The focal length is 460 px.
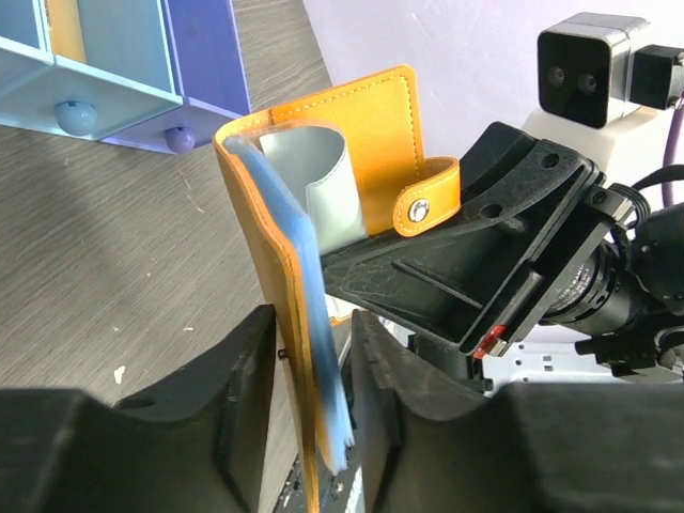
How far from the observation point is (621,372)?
30.1cm

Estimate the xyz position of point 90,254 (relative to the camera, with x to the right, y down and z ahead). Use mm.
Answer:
(-151, -1, 267)

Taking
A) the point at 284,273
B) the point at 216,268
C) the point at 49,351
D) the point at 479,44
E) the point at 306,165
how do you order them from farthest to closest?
the point at 479,44
the point at 216,268
the point at 49,351
the point at 306,165
the point at 284,273

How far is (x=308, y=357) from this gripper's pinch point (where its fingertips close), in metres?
0.033

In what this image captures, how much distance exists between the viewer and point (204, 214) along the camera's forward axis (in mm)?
366

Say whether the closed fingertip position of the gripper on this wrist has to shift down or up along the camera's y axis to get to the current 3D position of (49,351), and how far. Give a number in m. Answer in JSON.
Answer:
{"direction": "down", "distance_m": 0.032}

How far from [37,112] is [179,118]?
0.075 metres

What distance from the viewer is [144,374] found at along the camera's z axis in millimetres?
288

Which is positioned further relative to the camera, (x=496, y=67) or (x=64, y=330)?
(x=496, y=67)

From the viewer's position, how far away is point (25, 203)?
9.31 inches

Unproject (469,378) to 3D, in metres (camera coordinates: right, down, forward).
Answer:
(0.130, 0.125, 0.479)

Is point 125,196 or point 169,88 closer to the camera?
point 169,88

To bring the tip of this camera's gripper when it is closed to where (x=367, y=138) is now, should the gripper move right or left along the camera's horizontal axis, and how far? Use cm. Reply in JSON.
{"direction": "right", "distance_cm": 2.0}

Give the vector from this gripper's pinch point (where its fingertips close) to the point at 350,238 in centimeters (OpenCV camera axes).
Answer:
(1.4, -2.6, 3.9)

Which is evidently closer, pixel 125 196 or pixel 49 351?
pixel 49 351

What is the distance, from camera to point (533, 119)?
24.3cm

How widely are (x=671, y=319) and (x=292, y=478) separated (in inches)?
12.57

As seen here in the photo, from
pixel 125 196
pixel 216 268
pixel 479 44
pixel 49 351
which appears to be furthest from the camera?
pixel 479 44

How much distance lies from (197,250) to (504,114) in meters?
0.490

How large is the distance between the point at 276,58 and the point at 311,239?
0.471 metres

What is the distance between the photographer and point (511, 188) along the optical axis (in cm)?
20.2

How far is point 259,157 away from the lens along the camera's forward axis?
131 mm

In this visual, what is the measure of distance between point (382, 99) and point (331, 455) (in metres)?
0.124

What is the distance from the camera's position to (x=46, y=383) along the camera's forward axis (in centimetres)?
23.1

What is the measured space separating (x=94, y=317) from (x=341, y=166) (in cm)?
19.2

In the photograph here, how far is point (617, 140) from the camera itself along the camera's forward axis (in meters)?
0.212

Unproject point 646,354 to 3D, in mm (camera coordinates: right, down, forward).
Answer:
(181, 58, 282)
